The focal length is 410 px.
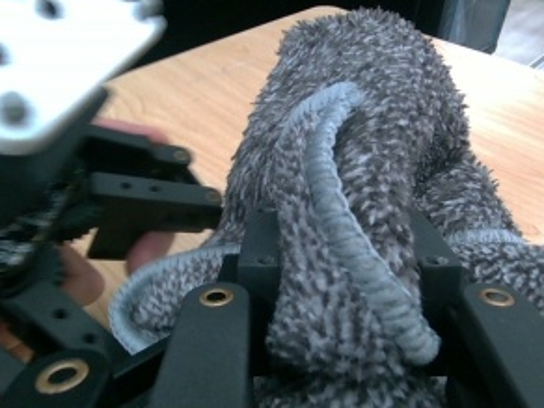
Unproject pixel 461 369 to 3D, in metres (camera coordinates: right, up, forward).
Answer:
(0.032, -0.028, 0.065)

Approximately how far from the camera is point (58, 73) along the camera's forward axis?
7.4 cm

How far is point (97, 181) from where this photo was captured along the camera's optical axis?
0.450 ft

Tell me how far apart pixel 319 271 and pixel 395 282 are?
13 mm

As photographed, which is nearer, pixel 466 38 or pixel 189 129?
pixel 189 129

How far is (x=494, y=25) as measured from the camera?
5.091 feet

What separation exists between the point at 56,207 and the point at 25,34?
0.184 ft

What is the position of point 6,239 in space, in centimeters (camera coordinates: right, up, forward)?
(-6.7, -0.9, 10.7)

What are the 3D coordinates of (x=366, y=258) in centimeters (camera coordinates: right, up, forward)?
(1.6, -0.9, 6.7)

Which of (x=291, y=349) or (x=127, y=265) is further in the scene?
(x=127, y=265)

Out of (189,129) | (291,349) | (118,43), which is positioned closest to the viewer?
(291,349)

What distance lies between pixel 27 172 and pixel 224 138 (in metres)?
0.28

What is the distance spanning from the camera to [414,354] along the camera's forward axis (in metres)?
0.06

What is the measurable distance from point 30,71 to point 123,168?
0.08 meters

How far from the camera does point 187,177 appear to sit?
0.17 metres

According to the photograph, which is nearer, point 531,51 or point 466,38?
point 466,38

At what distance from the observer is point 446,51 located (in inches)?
18.43

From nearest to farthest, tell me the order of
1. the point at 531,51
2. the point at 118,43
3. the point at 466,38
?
the point at 118,43 → the point at 466,38 → the point at 531,51

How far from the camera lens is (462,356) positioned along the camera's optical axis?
65 millimetres

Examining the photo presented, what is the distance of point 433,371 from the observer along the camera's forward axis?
0.07m

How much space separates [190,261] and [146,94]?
1.183ft

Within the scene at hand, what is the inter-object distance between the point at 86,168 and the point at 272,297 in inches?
3.96

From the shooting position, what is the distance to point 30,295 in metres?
0.11
